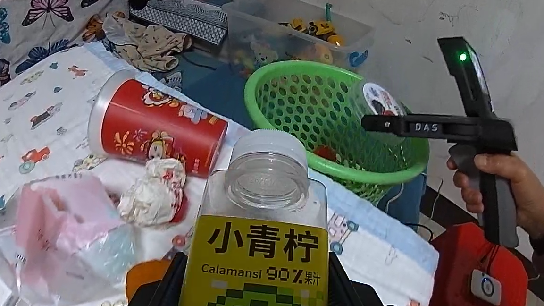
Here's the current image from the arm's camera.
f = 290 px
Interpolating halfway from the red stool near (464, 250) toward the red cup near (137, 122), is the new point to the left or right of where you started?
Answer:
left
Suppose the lens is sharp at the distance of the red stool near (464, 250). Is the red cup near (137, 122) blurry from being behind the focus or in front of the focus?
Answer:
in front of the focus
If you slide a card upward over the picture from the bottom, which of the red cup near (137, 122) or the red stool near (464, 250) disappears later?
Answer:
the red cup
Starting a slow downward pan at the top of the picture, which would a viewer see before the other: the red stool near (464, 250) or the red cup near (137, 122)?
Answer:
the red cup
If someone at the camera is told to take the rightmost of the two, which do they pick, the red cup near (137, 122) or the red stool near (464, 250)?
Answer:
the red stool
